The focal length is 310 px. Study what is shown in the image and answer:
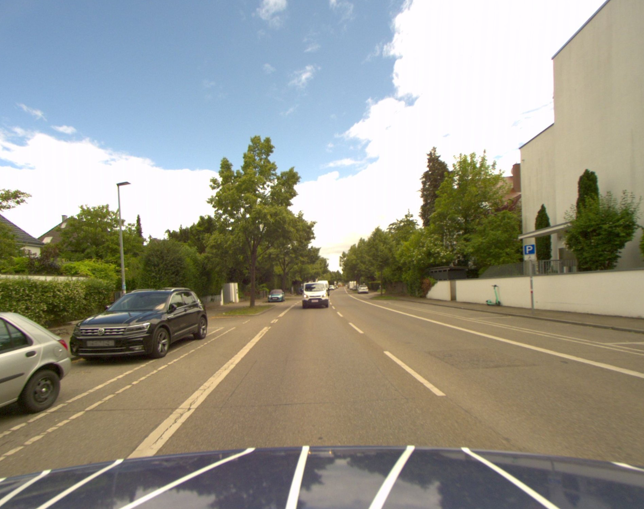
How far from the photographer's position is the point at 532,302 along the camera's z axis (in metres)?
15.3

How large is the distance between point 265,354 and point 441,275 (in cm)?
2188

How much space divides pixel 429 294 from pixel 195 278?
66.3 ft

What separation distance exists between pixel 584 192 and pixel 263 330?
1493 centimetres

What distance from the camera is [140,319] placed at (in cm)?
689

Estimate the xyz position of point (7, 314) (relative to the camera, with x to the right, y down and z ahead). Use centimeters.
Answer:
(-819, 154, 751)

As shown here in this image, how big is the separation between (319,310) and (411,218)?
88.9 feet

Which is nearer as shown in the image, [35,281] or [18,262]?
[35,281]

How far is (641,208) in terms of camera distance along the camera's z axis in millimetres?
13126

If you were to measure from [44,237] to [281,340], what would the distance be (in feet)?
151

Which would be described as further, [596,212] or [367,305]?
[367,305]

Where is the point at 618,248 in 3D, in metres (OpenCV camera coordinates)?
(10.90, -0.15, 12.18)

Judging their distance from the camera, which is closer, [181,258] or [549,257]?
[181,258]

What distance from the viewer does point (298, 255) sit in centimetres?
4073

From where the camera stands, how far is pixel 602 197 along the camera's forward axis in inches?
590

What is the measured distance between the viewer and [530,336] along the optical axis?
9.52 m

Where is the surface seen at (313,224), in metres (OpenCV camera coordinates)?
(-0.69, -2.01, 21.73)

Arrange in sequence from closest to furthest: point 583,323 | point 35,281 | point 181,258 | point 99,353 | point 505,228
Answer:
point 99,353, point 35,281, point 583,323, point 181,258, point 505,228

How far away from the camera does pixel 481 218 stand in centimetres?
2856

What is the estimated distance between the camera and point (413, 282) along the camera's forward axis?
32.0 metres

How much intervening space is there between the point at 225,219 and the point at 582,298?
1976 centimetres

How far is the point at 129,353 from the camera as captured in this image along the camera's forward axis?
19.8 feet

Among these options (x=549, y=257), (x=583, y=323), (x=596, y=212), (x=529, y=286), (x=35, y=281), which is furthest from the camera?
(x=549, y=257)
